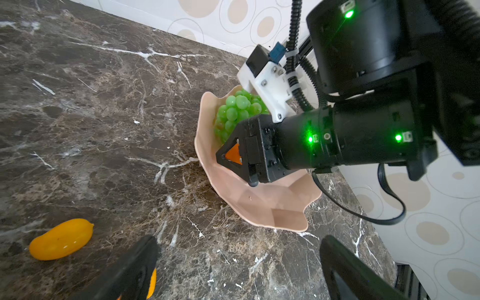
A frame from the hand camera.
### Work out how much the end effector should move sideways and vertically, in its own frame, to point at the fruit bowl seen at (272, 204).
6.1 centimeters to the right / 11.9 centimeters down

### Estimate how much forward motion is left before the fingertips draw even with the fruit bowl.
About 15.5 centimeters

